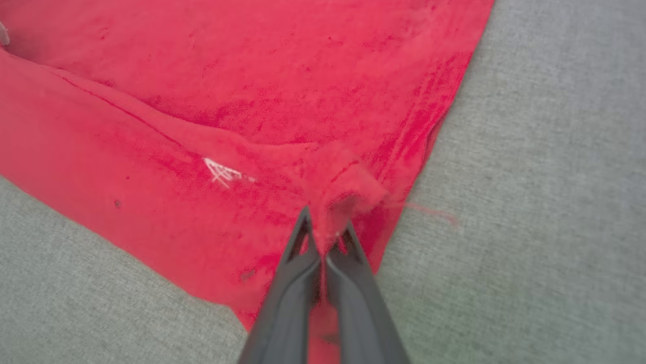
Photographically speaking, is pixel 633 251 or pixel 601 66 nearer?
pixel 633 251

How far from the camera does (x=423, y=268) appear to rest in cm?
13.5

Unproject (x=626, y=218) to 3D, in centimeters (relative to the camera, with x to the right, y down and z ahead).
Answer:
(12.9, 1.5, 13.1)

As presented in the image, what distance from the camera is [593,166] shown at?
0.462 ft

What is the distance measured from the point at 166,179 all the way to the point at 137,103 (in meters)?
0.050

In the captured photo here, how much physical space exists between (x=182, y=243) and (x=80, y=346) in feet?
0.245

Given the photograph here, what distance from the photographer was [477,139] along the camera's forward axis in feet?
0.500

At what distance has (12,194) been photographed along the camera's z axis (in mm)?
189

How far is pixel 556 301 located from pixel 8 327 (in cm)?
27.4

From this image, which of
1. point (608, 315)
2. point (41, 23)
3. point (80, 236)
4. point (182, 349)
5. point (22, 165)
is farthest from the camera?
point (41, 23)

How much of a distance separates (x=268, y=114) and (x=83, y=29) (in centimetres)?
17.6

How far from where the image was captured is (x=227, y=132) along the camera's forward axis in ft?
0.550

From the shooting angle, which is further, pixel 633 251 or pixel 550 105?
pixel 550 105

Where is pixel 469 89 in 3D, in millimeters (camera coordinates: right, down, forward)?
(74, -47, 163)

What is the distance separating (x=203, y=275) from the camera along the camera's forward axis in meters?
0.148

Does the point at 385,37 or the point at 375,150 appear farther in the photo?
the point at 385,37

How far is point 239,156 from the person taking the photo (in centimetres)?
16.1

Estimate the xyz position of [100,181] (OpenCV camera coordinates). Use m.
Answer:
(-0.125, 0.000, 0.175)

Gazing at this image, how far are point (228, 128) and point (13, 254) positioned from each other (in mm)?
149

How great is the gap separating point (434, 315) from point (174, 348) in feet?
0.385

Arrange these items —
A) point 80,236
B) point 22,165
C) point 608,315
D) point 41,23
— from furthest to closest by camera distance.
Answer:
point 41,23
point 22,165
point 80,236
point 608,315

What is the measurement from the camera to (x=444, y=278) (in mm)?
132

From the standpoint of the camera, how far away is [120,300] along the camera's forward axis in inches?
6.04
